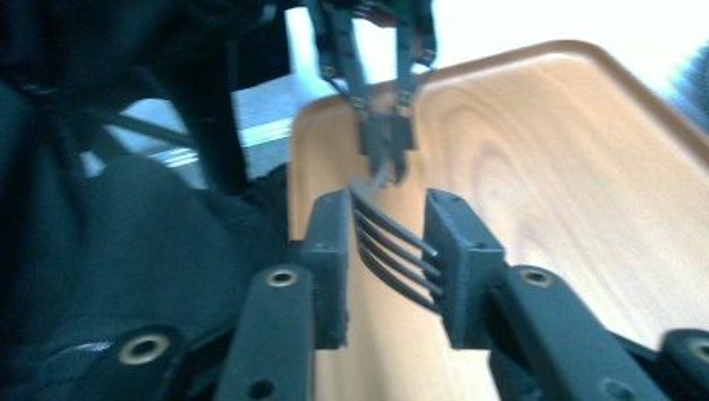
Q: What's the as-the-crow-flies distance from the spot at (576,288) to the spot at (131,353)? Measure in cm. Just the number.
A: 20.9
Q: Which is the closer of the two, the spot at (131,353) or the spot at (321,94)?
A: spot at (131,353)
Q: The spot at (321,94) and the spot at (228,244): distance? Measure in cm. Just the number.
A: 17.1
